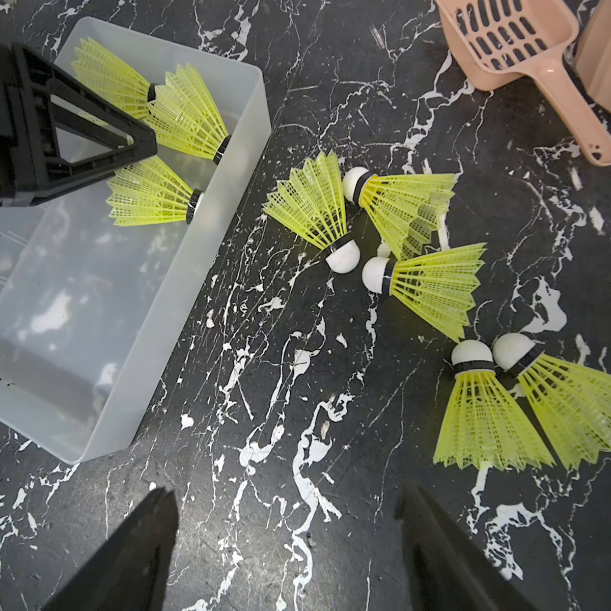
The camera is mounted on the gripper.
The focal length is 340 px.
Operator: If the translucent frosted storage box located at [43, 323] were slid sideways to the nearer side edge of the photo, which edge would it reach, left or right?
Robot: left
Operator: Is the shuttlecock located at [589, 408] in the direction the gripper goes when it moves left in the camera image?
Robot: no
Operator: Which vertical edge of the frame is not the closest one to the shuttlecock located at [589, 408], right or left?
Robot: left
